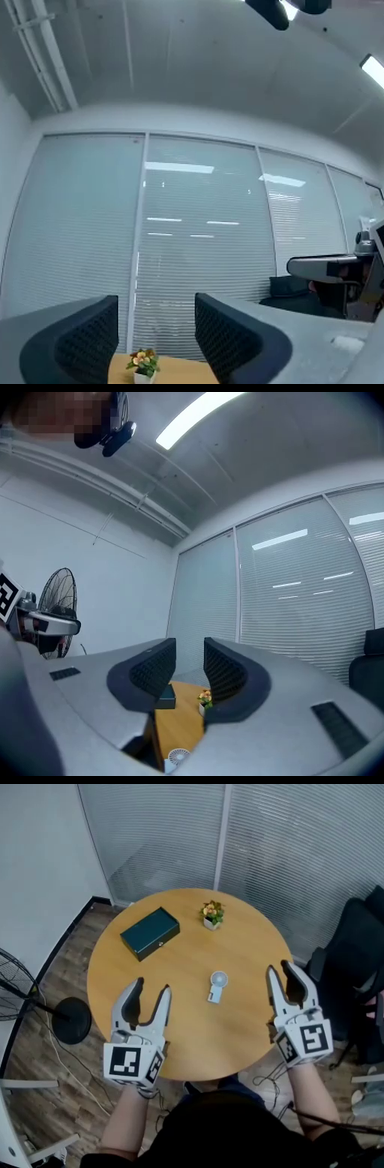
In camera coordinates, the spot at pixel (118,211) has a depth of 114 cm.
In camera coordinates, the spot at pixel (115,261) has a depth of 98 cm.
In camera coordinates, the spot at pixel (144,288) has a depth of 95 cm.
